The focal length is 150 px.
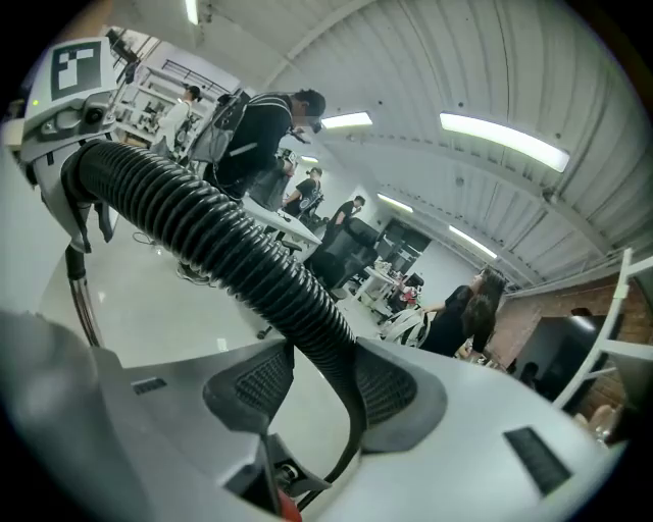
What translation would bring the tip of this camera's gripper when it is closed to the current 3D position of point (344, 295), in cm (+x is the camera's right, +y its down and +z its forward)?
(13.9, 15.8, 95.2)

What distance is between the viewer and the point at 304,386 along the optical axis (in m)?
0.911

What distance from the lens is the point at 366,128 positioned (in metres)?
2.321

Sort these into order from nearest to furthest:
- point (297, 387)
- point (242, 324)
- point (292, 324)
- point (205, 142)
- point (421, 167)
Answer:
point (292, 324) → point (205, 142) → point (297, 387) → point (242, 324) → point (421, 167)

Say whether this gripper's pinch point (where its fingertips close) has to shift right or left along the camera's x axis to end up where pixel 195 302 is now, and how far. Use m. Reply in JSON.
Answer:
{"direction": "left", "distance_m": 0.933}

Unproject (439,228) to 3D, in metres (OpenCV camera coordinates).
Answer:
(3.117, -0.992, 3.613)

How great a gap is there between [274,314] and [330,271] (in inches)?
49.98

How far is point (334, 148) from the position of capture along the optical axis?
3.762 metres

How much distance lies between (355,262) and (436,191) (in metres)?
2.925

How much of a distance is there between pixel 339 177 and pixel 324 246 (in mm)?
3893

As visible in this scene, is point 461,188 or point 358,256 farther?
point 461,188

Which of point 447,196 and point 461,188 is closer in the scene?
point 461,188

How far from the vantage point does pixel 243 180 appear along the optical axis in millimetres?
832

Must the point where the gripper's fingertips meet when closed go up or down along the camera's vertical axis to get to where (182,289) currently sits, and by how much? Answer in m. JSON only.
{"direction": "down", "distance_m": 0.126}

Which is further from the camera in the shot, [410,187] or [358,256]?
[410,187]

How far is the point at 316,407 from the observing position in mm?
811

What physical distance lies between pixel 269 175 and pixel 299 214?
49.24 inches

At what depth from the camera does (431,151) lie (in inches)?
65.96

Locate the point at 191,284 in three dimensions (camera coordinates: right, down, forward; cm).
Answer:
(-105.6, 15.7, 98.6)

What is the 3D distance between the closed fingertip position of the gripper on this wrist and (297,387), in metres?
1.113

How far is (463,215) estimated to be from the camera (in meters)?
2.596

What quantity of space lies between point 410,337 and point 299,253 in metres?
1.207

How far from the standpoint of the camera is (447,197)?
2542 mm

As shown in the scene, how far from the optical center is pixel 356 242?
1.358 metres

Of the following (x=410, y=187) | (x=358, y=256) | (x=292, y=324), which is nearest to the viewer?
(x=292, y=324)

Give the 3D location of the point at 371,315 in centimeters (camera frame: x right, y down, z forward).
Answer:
(91.8, 100.0, 289.9)

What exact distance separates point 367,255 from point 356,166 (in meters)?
4.017
